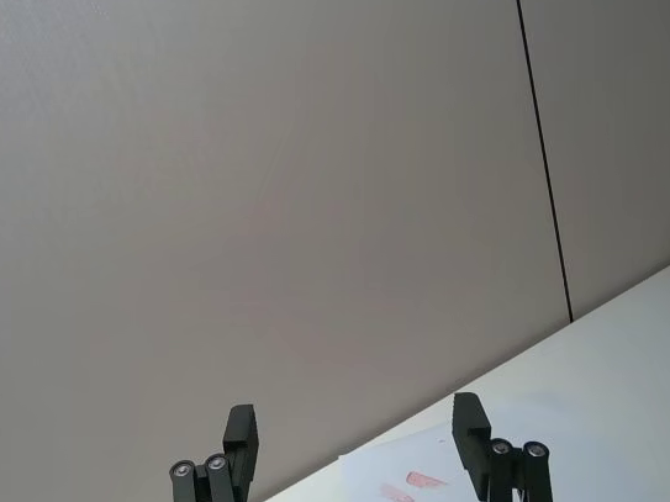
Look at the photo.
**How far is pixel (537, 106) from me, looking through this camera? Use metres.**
Approximately 0.521 metres

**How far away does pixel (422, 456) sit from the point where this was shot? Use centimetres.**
Approximately 38.4 centimetres

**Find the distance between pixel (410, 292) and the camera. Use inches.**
Approximately 19.0 inches

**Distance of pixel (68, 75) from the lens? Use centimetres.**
Approximately 33.0 centimetres

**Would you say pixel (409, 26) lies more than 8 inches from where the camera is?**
Yep

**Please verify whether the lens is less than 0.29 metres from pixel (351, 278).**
Nope

